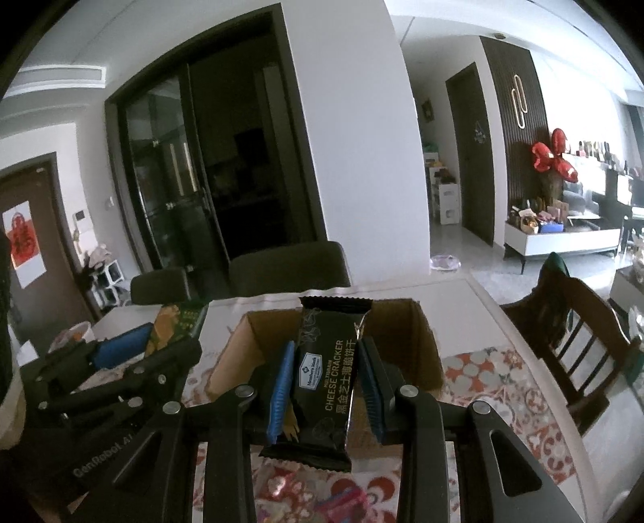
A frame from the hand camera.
the point at (380, 380) z-depth (centimeters)	8
est. distance the point at (207, 175) to the point at (283, 243) (centimeters)	71
distant one of the point at (207, 175), the point at (247, 379)	point at (207, 175)
the point at (301, 239) distance from viewpoint (centimeters)	159
distance camera to the point at (323, 201) (centimeters)	131
the point at (283, 243) distance from lens (centimeters)	164
distance camera to the point at (141, 258) (centimeters)	160
